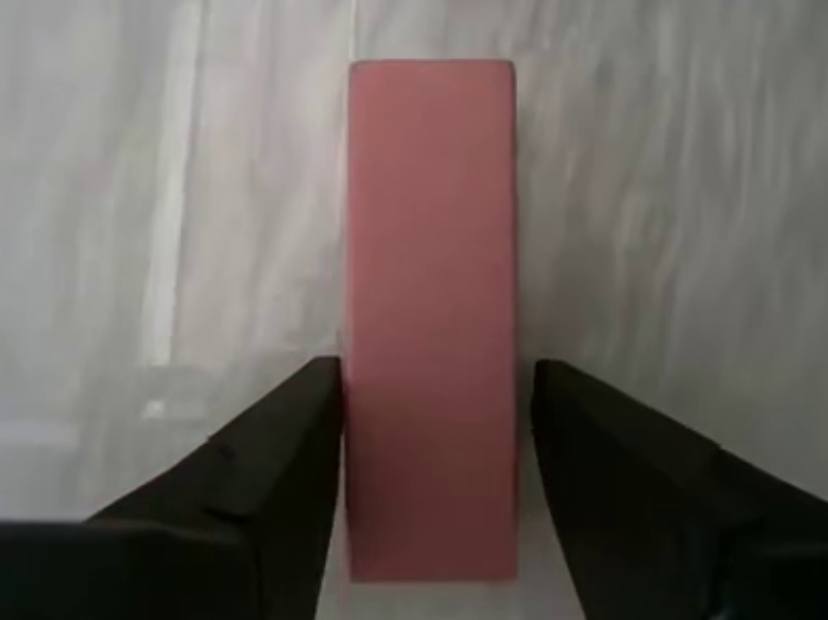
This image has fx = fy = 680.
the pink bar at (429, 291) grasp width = 2.2 cm
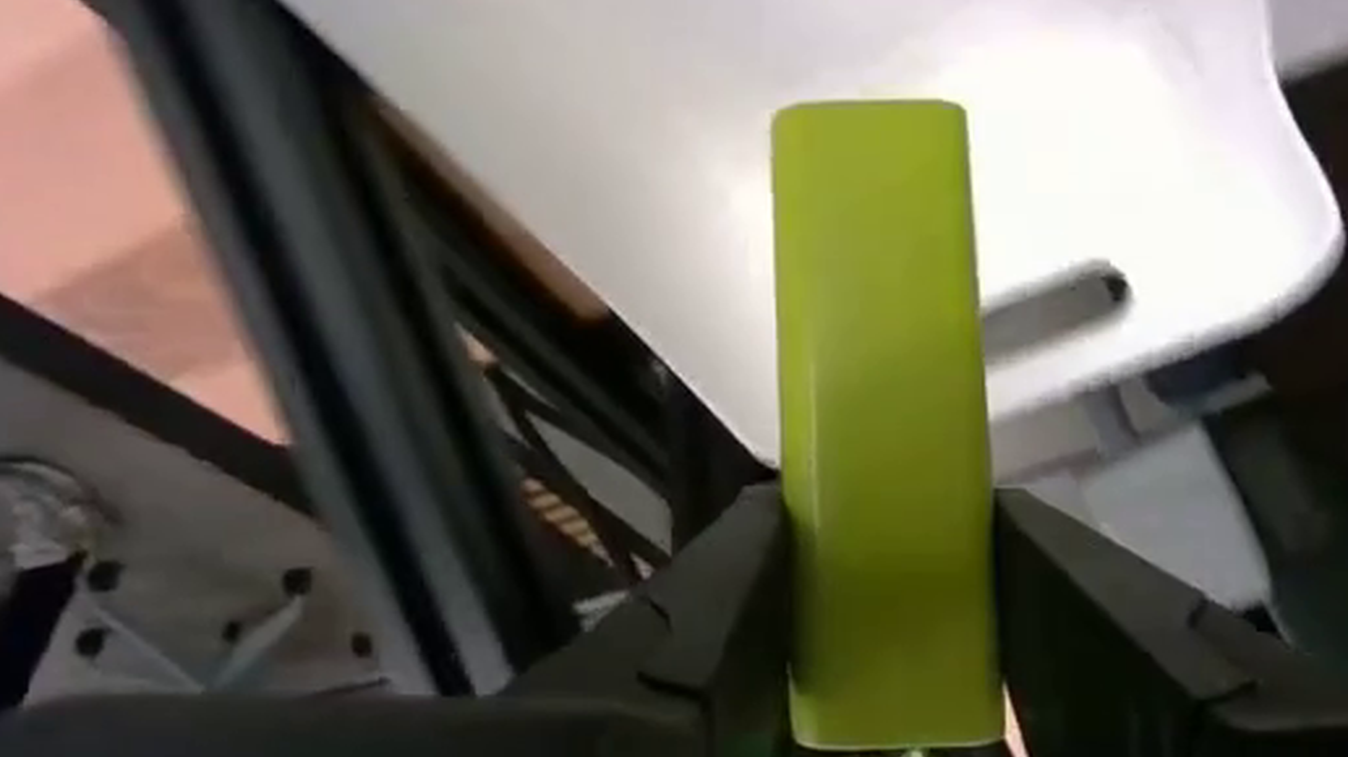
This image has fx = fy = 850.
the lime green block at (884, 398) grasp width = 2.3 cm
